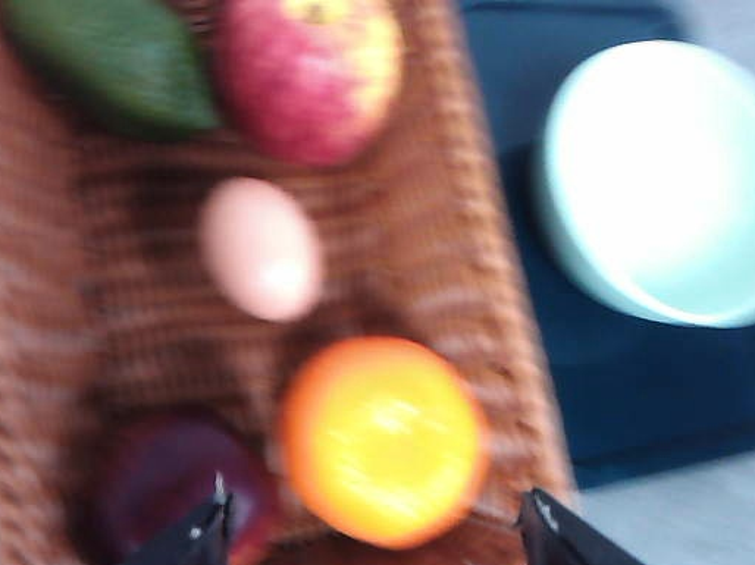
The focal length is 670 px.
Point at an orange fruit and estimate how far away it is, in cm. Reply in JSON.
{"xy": [384, 432], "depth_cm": 23.7}
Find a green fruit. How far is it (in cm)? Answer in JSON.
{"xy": [122, 55], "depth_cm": 24.5}
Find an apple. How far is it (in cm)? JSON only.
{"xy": [309, 69], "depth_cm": 24.6}
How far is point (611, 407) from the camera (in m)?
0.346
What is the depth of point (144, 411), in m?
0.274
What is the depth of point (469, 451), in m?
0.247
